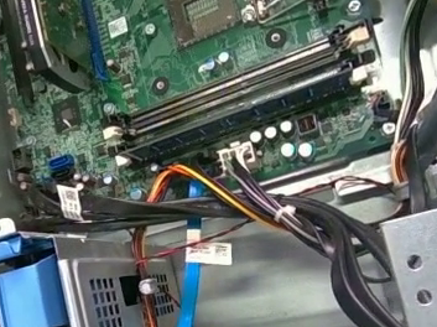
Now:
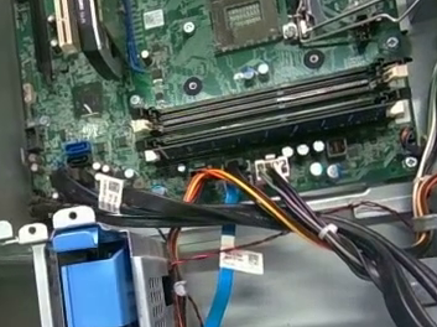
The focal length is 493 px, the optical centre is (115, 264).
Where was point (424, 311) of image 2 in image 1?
[366, 287]
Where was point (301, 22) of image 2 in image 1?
[257, 3]
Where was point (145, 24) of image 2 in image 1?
[110, 33]
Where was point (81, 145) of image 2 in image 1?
[62, 159]
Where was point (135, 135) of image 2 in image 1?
[108, 142]
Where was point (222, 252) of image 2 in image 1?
[187, 246]
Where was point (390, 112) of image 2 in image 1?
[353, 79]
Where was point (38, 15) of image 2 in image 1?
[14, 43]
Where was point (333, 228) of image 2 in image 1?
[290, 209]
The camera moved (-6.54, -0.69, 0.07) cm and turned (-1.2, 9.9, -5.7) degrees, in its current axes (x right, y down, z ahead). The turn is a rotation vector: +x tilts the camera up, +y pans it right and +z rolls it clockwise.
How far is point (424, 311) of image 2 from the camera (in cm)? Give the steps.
Match in image 1: (366, 287)
Lens distortion: small
Corrected for the turn = (366, 287) rotated by (1.2, -9.9, 5.7) degrees = (264, 295)
Parallax in x = 264 − 424 = -160 px
Pixels from centre = 264 − 115 = 149 px
Depth = (focal length × move right − pixels from centre × move ahead) / parallax = (493 × (-6.54) − 149 × 0.07) / (-160) = (-3224.22 − 10.43) / (-160) = -3234.65 / (-160) = 20.2 cm
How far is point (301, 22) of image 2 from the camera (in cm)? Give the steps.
Match in image 1: (257, 3)
Lens distortion: small
Corrected for the turn = (257, 3) rotated by (1.2, -9.9, 5.7) degrees = (194, 11)
Parallax in x = 194 − 301 = -107 px
Pixels from centre = 194 − 115 = 79 px
Depth = (focal length × move right − pixels from centre × move ahead) / parallax = (493 × (-6.54) − 79 × 0.07) / (-107) = (-3224.22 − 5.53) / (-107) = -3229.75 / (-107) = 30.2 cm
